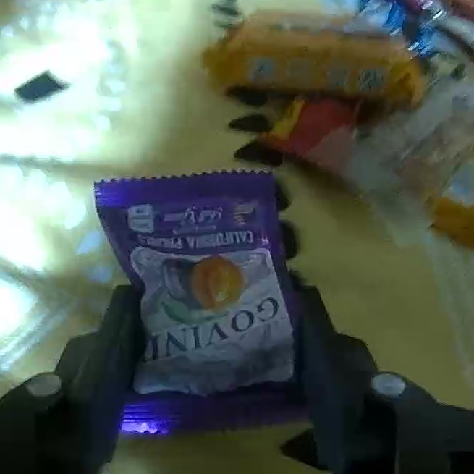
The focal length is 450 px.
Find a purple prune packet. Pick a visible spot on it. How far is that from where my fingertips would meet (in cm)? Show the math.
Where the fingertips would meet: at (208, 309), depth: about 13.1 cm
Purple prune packet: at (194, 241), depth: about 11.8 cm
Forward = object depth - fingertip depth = 11.8 - 13.1 = -1.3 cm
Right of the fingertips: about -0.4 cm
Down from the fingertips: about -2.2 cm
Distance = sqrt(forward^2 + right^2 + down^2) = sqrt((-1.3)^2 + (-0.4)^2 + (-2.2)^2) = 2.6 cm
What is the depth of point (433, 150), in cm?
15.3
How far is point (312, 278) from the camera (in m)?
0.147
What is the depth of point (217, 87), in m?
0.193
